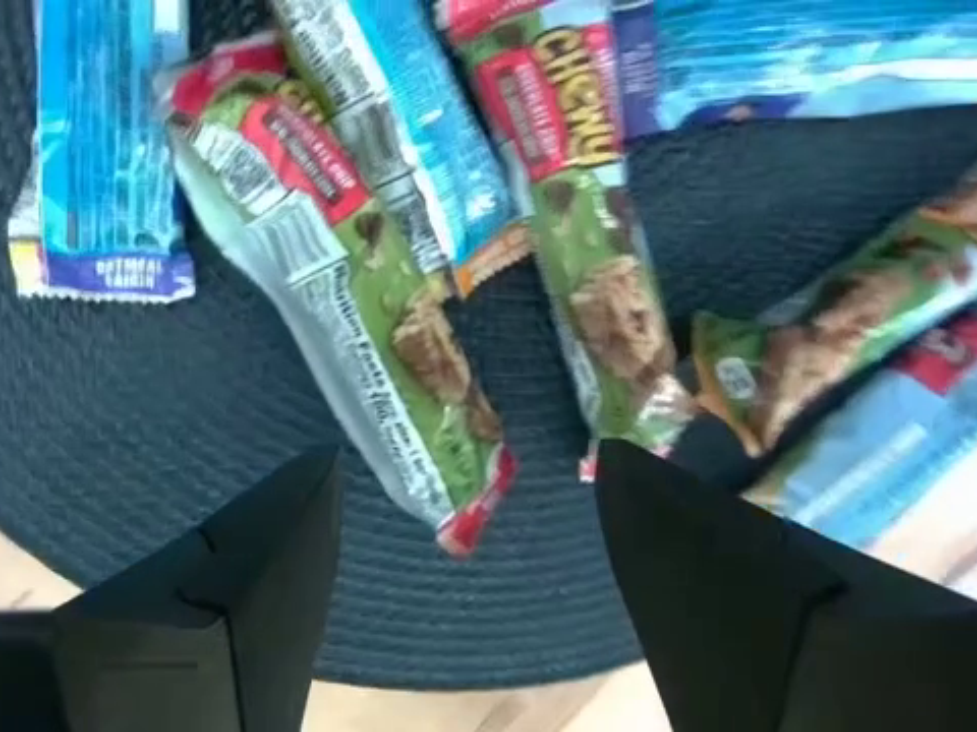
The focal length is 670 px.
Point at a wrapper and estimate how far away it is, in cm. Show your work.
Pixel: (300, 226)
Edges: (195, 75), (495, 506)
Size in pixels = sqrt((495 - 195)^2 + (506 - 75)^2) = 525 px
Physical size: about 12.1 cm
Distance = focal length * physical size / size in pixels = 670 * 12.1 / 525 = 15.4 cm
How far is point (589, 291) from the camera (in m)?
0.16
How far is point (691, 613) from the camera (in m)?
0.08
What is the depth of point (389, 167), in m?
0.15
